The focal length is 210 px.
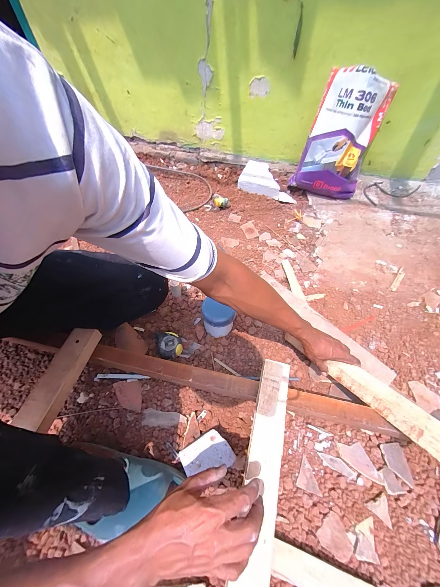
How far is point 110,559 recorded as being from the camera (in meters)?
0.224

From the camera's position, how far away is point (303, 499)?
0.435 meters

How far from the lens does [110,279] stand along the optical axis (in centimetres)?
44.7

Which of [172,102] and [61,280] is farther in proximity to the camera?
[172,102]

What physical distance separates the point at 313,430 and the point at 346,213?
3.186 feet

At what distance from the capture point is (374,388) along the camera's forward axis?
44.6 cm

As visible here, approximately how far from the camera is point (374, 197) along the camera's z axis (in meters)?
1.120

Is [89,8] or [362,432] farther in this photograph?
[89,8]

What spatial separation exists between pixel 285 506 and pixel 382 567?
0.610 ft

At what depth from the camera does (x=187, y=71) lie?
1058mm

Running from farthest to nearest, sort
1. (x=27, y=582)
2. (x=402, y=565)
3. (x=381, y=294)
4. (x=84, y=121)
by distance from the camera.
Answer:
(x=381, y=294)
(x=402, y=565)
(x=27, y=582)
(x=84, y=121)

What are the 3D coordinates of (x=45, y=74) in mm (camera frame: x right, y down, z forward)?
(-105, -131, 125)

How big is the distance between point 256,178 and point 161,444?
121.8cm

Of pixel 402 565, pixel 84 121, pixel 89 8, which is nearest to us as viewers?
pixel 84 121

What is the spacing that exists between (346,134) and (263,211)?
0.441 m

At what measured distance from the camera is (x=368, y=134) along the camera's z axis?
3.026 ft

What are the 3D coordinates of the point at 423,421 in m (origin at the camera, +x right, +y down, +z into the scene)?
(0.373, 0.235, 0.383)

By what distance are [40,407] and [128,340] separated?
0.240m

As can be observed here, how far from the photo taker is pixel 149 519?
253 mm

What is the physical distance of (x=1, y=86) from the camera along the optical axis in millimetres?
112

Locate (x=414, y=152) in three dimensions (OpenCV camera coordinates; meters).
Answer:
(0.980, -0.712, 1.054)

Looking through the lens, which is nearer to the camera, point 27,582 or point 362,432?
point 27,582

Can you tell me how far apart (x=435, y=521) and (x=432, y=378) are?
32.0 centimetres
